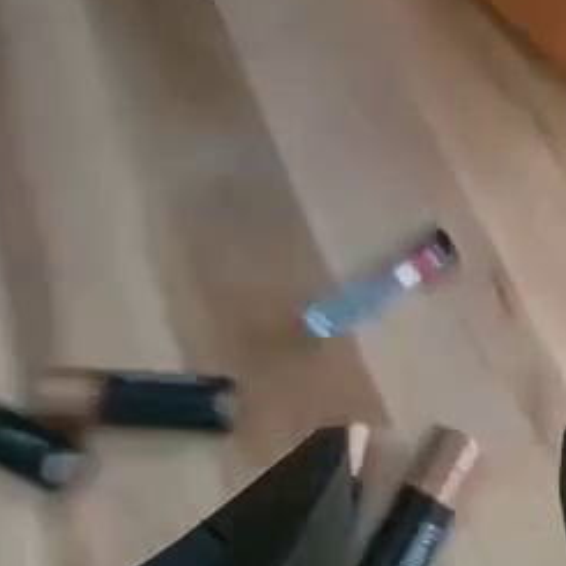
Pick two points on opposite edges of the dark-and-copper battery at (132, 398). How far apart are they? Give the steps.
Actual span ≈ 5.0 cm
Edge pixels: (35, 397), (234, 401)
Apparent span = sqrt((234 - 35)^2 + (401 - 397)^2) = 199 px
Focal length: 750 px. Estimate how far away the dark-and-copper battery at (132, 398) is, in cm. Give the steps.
Depth = focal length * actual span / apparent span = 750 * 5.0 / 199 = 18.8 cm
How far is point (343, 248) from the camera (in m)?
0.20
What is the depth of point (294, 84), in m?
0.23
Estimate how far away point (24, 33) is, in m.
0.25
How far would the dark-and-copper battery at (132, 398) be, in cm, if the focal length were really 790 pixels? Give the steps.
Depth = focal length * actual span / apparent span = 790 * 5.0 / 199 = 19.8 cm
